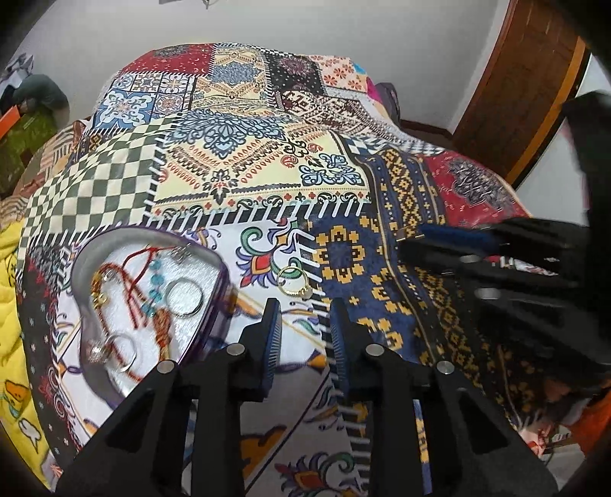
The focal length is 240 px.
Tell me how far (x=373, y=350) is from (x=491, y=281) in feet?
0.202

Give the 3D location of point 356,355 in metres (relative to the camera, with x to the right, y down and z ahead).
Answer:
(0.018, 0.039, 0.075)

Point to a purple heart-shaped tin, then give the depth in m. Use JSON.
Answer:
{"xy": [225, 275], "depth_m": 0.112}

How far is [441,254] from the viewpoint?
0.112 meters

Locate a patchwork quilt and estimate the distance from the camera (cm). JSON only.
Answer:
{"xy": [267, 168], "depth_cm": 16.8}

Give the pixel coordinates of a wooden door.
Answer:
(516, 88)

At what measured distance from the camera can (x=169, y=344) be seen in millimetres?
88

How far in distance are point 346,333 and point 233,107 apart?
367 mm

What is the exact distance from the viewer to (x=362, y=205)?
0.176 metres

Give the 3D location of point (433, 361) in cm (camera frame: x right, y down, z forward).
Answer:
(8.7, 7.8, 12.9)

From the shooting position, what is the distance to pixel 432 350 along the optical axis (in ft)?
0.441

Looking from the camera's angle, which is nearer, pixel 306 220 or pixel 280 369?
pixel 280 369

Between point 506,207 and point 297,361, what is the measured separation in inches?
10.87

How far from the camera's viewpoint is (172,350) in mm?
86

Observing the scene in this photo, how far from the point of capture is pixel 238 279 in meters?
0.142

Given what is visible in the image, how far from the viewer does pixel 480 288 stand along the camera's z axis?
7.7 centimetres

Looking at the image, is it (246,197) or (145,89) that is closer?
(246,197)

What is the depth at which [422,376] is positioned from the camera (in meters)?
0.061

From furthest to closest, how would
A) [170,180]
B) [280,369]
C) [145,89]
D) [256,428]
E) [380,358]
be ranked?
[145,89]
[170,180]
[280,369]
[256,428]
[380,358]

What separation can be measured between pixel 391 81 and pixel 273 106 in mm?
1372
